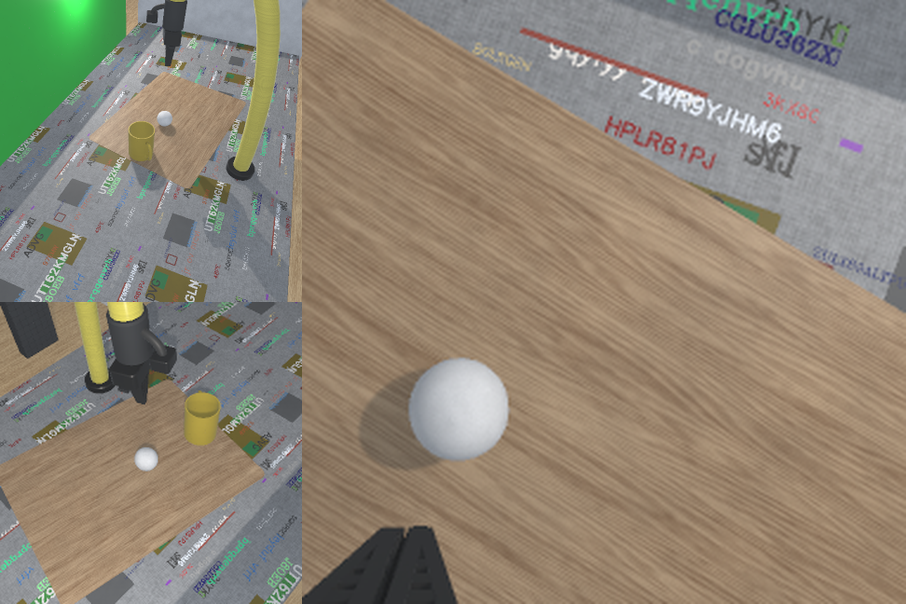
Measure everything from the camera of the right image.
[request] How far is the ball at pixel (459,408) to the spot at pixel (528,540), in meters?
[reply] About 0.113 m, straight-line.
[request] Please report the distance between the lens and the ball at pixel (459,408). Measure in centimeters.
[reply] 30.5 cm.
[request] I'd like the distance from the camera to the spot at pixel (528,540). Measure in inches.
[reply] Looks like 14.4 in.
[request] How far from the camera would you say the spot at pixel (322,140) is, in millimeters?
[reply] 344 mm or so.
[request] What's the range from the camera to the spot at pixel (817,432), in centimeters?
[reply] Its depth is about 39.2 cm.
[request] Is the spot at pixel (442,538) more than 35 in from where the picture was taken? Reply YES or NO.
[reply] NO
